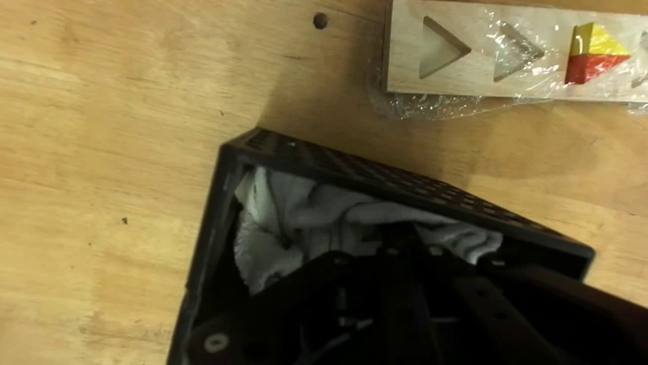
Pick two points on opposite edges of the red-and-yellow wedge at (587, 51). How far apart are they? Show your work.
Real size: about 3.3 cm
Edge pixels: (574, 27), (600, 74)
Size in the image = sqrt((600 - 574)^2 + (74 - 27)^2) = 54 px
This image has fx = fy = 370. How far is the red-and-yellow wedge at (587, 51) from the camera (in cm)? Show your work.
Distance = focal length * real size / size in the image = 370 * 3.3 / 54 = 22.6 cm
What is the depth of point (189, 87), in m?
0.230
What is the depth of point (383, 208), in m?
0.163
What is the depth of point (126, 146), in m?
0.233
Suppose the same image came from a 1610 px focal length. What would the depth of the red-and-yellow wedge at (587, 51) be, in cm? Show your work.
Distance = focal length * real size / size in the image = 1610 * 3.3 / 54 = 98.4 cm
